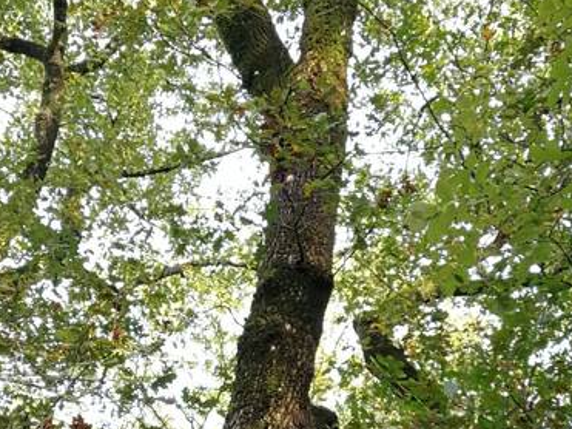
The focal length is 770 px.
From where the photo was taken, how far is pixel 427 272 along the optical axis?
511cm

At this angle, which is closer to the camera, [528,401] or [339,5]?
[528,401]

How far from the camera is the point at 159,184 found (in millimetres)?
8157

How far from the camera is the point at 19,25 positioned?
26.6 ft

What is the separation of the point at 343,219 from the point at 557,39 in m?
1.77

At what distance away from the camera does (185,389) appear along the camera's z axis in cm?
452

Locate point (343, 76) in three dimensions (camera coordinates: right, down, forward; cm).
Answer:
(35, -88, 510)

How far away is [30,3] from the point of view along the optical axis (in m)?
7.86

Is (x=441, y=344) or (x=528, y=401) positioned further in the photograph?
(x=441, y=344)

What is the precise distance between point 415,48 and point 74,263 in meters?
3.25

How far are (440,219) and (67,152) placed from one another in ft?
15.4

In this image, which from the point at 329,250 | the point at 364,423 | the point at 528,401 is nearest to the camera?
the point at 528,401

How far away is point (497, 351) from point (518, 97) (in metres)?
1.67

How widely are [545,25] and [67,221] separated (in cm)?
331

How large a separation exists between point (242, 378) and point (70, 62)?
4980 millimetres

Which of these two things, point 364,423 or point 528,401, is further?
point 364,423

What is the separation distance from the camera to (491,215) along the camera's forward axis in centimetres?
326

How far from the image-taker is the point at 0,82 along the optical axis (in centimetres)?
882

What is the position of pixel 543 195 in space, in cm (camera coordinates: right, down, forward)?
(106, -7, 333)

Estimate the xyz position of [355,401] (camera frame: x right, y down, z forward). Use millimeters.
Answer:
(586, 1628, 6684)

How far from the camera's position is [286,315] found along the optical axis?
14.0 feet

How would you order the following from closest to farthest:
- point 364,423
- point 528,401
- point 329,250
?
point 528,401
point 329,250
point 364,423

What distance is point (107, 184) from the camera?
18.5 ft
